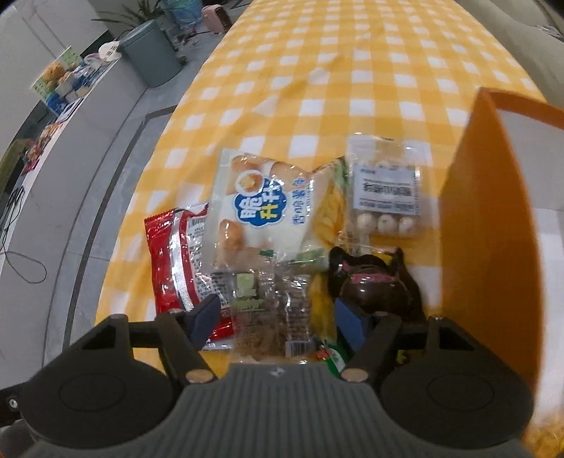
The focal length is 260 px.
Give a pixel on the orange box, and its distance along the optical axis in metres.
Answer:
(486, 225), 0.101 metres

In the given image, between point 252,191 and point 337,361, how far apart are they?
0.132m

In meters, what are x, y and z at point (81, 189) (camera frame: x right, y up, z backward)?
(-0.979, 0.239, -1.035)

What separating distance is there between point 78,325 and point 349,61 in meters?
1.153

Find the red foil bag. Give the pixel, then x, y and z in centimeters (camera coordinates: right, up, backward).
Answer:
(172, 257), at (-8.2, -1.6, -19.4)

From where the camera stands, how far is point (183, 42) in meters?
1.545

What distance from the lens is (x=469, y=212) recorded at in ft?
0.407

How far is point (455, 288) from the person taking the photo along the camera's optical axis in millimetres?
139

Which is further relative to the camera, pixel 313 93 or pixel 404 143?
pixel 313 93

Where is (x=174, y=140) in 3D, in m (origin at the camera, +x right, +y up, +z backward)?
(-0.138, 0.129, -0.317)

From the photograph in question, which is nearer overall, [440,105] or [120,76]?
[440,105]

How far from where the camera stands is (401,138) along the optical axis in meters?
0.224

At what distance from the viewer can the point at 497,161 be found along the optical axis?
8.6 cm

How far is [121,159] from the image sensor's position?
3.522 ft

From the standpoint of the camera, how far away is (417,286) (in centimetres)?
17.2

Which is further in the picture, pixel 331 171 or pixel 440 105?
pixel 440 105

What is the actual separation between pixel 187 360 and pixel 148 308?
196 mm

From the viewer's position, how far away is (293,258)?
0.174m

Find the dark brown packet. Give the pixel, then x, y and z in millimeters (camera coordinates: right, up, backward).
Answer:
[370, 285], at (59, -31, -159)

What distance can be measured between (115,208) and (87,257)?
23.7 cm
